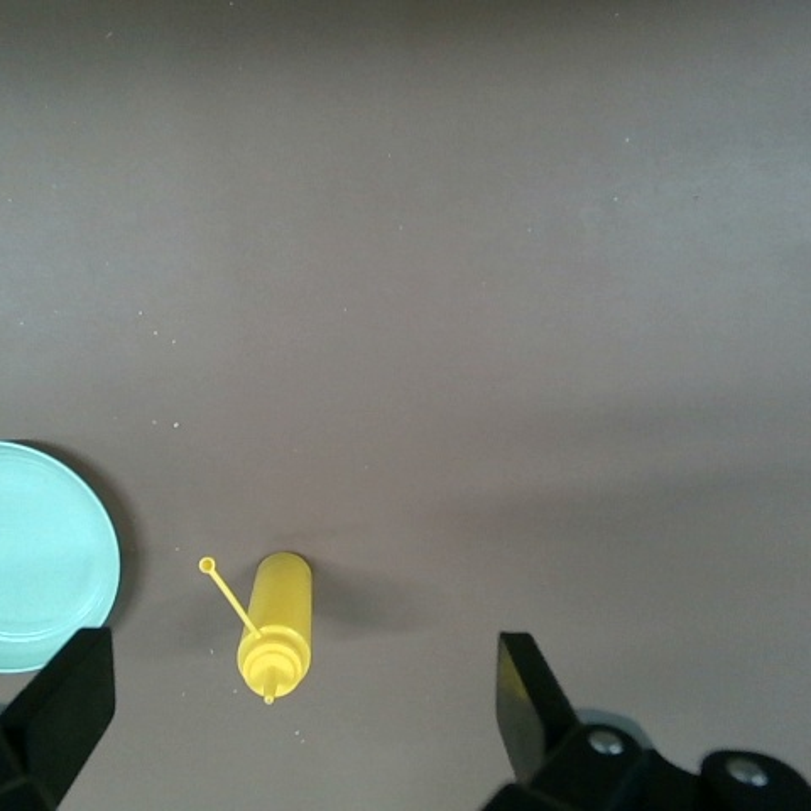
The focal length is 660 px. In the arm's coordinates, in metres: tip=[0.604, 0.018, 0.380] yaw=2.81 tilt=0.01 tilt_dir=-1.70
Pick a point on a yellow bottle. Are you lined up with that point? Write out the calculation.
Yellow bottle: pixel (274, 646)
Spot straight below the gripper: (339, 430)
Error right in the image ~ -0.040 m
Error up in the image ~ -0.114 m
Image right, in the arm's axes = (cos(yaw), sin(yaw)) = (cos(2.81), sin(2.81)) = (-0.946, 0.326)
Image up, in the arm's axes = (-sin(yaw), cos(yaw)) = (-0.326, -0.946)
Move = error right * image right + error up * image up = -0.040 * (-0.946, 0.326) + (-0.114) * (-0.326, -0.946) = (0.075, 0.095) m
New position = tip + move = (0.604, 0.018) + (0.075, 0.095) = (0.679, 0.113) m
Distance to move = sqrt(0.075**2 + 0.095**2) = 0.121 m
Lined up (within 0.02 m)? 0.121 >= 0.02, so no
